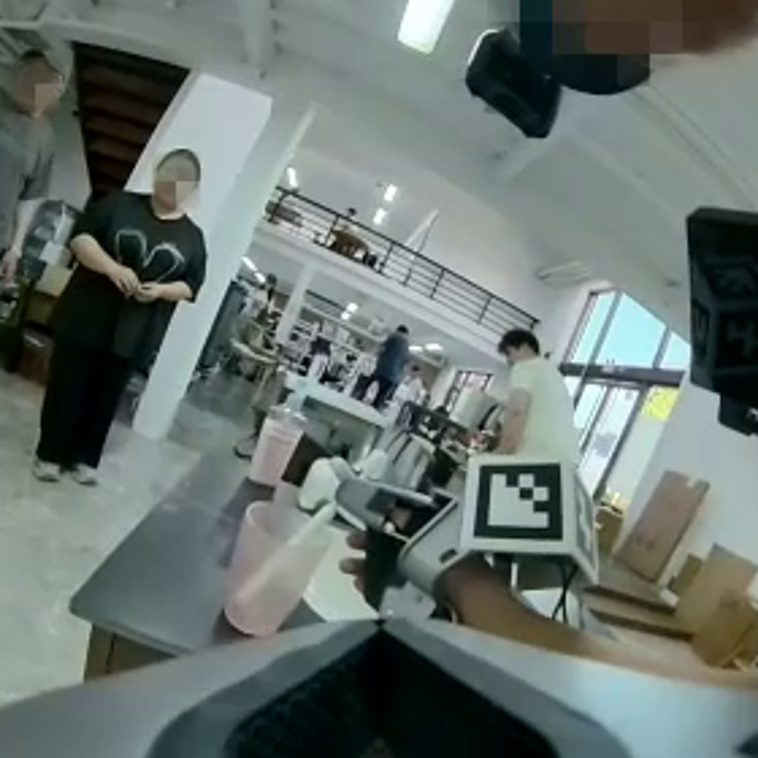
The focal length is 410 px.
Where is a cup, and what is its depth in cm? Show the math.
Position in the image: (269, 564)
Edges: (234, 553), (305, 589)
Size in pixels = sqrt((305 - 234)^2 + (589 - 553)^2) = 80 px
Real size: about 6.7 cm
Depth = focal length * real size / size in pixels = 410 * 6.7 / 80 = 34.3 cm
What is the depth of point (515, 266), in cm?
483.5
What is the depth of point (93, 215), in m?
1.356
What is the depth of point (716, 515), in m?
3.523
